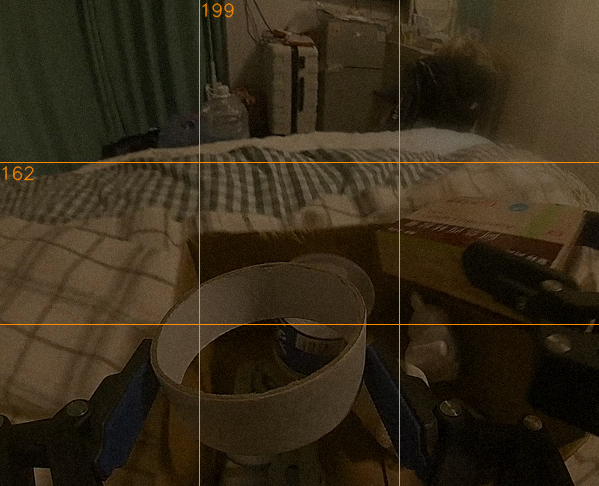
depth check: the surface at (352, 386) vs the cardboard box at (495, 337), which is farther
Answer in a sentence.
Between the surface at (352, 386) and the cardboard box at (495, 337), the greater distance from the camera belongs to the cardboard box at (495, 337).

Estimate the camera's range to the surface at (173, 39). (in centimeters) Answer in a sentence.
The camera sees the surface at (173, 39) at a depth of 163.9 centimeters.

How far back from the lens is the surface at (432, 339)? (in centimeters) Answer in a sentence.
Looking through the camera, the surface at (432, 339) is about 21.4 centimeters away.

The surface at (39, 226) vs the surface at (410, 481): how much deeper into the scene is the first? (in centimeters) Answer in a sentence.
The surface at (39, 226) is more remote from the camera than the surface at (410, 481) by 8.0 centimeters.

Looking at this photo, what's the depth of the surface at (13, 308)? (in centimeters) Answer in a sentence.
In this image, the depth of the surface at (13, 308) is roughly 17.1 centimeters.

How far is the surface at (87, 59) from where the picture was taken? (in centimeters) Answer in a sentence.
The estimated depth of the surface at (87, 59) from the camera is 144.5 centimeters.

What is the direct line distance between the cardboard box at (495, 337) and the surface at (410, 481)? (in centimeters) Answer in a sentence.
The Euclidean distance from the cardboard box at (495, 337) to the surface at (410, 481) measures 11.9 centimeters.

